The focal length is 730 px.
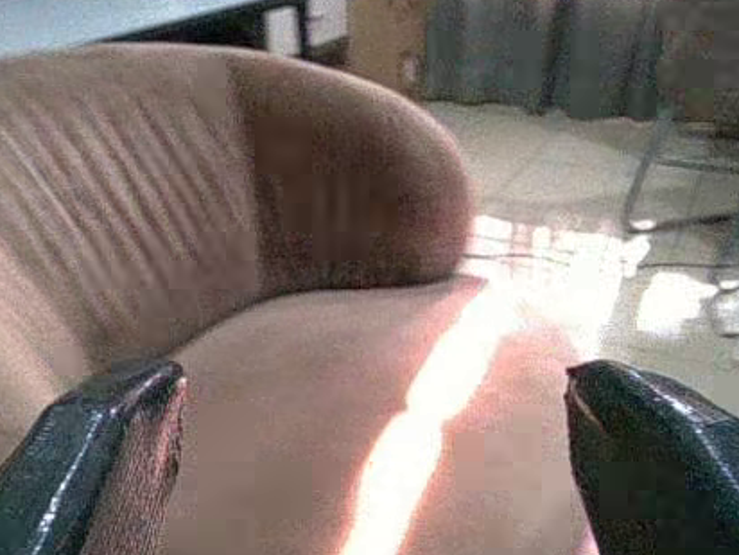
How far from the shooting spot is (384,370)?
0.801 meters

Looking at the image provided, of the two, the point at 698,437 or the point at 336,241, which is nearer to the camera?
the point at 698,437

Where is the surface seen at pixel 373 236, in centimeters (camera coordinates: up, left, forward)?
(5.4, -0.4, 101.4)

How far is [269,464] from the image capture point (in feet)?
2.241

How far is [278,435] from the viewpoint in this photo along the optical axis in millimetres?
720

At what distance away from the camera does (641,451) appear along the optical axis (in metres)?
0.085

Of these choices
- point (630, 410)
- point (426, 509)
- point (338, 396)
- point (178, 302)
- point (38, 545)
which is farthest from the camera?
point (178, 302)

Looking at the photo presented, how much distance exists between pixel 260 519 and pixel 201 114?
53.8cm

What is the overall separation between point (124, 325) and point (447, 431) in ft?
1.249

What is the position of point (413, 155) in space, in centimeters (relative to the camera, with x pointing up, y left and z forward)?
(15.8, -5.6, 98.4)

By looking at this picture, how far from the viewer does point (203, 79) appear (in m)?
0.953

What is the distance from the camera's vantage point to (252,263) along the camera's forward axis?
0.979 meters

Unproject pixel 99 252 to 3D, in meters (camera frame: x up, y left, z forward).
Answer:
(0.027, 0.299, 0.797)

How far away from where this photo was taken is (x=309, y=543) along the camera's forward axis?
597mm

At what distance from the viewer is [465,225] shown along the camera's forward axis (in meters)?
1.041

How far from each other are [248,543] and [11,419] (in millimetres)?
222

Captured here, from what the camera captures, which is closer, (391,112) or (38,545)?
(38,545)

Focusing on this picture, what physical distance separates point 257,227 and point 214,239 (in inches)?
2.85

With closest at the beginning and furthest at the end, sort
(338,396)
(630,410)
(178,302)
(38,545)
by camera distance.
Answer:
1. (38,545)
2. (630,410)
3. (338,396)
4. (178,302)

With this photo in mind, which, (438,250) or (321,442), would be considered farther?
(438,250)

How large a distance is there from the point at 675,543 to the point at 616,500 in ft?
0.048

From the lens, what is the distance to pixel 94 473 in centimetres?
6.8

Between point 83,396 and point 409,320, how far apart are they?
0.832m
